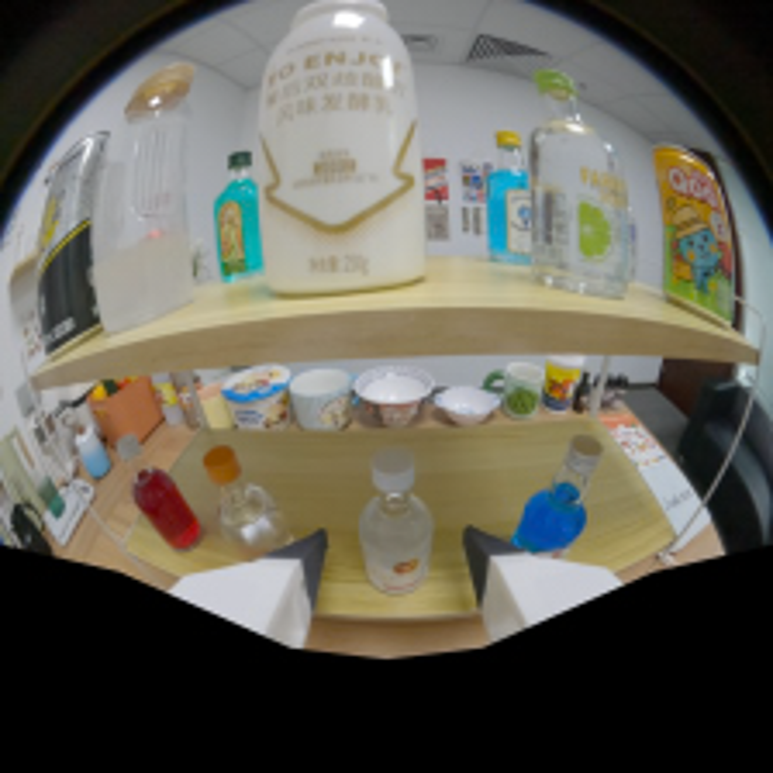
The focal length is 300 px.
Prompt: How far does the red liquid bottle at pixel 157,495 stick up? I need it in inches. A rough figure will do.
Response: 3

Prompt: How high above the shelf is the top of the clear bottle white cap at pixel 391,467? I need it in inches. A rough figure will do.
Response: 4

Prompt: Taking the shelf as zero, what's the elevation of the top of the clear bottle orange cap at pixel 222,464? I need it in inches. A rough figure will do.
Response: 4

